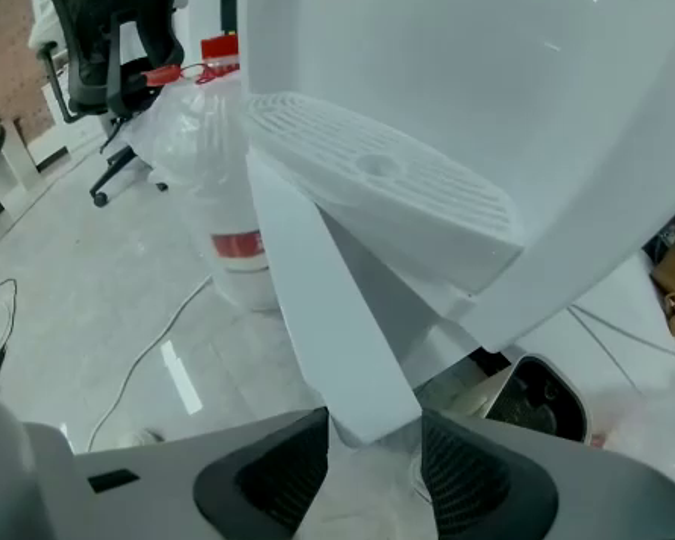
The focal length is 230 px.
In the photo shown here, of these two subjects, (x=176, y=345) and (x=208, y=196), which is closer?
(x=208, y=196)

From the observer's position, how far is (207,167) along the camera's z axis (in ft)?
0.93

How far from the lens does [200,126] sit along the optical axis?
10.08 inches

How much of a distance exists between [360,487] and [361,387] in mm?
417

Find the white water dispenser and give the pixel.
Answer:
[496,56]

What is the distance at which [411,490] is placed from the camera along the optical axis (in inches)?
12.05

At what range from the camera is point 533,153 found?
0.205 ft

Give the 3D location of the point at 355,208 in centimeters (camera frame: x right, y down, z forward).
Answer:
(0.7, -2.6, 9.7)

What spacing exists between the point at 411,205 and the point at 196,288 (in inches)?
25.72

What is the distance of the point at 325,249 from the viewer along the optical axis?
0.13 meters

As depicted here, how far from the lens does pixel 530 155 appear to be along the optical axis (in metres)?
0.06

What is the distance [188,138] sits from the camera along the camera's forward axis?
0.857 feet

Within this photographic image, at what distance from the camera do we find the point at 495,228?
0.229 feet

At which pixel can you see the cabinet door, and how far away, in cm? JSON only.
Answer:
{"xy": [322, 299], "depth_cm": 12.2}

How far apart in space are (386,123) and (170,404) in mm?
618

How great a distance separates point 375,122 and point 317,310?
4.30 inches

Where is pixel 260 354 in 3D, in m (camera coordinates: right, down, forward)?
(-0.176, 0.183, 0.483)

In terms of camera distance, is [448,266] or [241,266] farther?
[241,266]

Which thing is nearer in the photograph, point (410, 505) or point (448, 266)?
point (448, 266)
